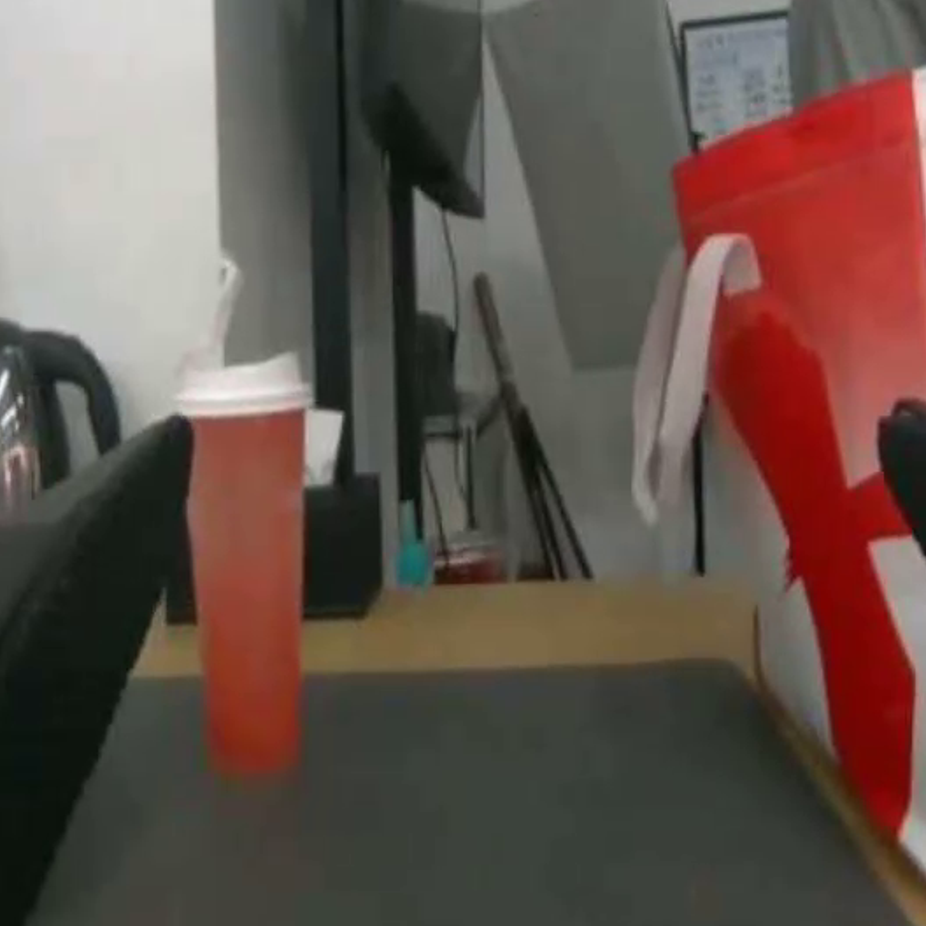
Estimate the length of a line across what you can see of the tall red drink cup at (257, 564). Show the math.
True span ≈ 6.6 cm
Edges: (193, 570), (301, 561)
Span in pixels = √((301 − 193)² + (570 − 561)²) = 108 px
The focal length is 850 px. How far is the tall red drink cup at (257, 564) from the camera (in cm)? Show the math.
Distance from the camera = focal length × true span ÷ span in pixels = 850 × 6.6 ÷ 108 = 51.9 cm
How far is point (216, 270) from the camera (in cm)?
96.7
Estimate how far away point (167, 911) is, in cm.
40.3
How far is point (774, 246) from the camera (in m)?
0.433
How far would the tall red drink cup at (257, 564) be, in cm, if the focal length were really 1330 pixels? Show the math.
Distance from the camera = focal length × true span ÷ span in pixels = 1330 × 6.6 ÷ 108 = 81.3 cm
